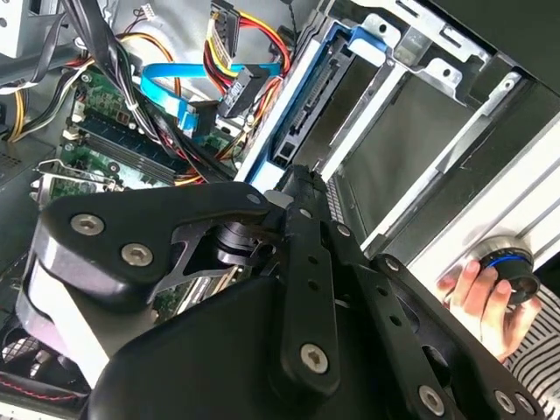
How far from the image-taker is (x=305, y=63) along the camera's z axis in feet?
0.538

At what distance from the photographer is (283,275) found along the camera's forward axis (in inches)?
3.33

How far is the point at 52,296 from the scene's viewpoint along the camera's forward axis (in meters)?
0.067

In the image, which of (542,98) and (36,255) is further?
(542,98)

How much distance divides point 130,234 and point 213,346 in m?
0.030

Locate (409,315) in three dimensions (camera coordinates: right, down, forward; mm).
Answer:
(40, 33, 106)

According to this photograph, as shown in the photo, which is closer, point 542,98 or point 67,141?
point 542,98

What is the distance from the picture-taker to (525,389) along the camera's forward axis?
0.283ft

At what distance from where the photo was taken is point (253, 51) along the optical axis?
11.66 inches

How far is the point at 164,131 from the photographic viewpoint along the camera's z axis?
263 millimetres

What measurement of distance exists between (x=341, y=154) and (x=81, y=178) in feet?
0.877

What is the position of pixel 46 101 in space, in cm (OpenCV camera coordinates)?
(-21.1, -9.8, 31.3)

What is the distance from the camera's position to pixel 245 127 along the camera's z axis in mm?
261

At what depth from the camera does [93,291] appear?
0.066m

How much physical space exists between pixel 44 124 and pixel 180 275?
297mm

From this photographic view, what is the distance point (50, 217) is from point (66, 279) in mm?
13

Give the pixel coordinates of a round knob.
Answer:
(512, 263)

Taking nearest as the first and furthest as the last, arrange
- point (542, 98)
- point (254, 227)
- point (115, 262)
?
point (115, 262) < point (254, 227) < point (542, 98)
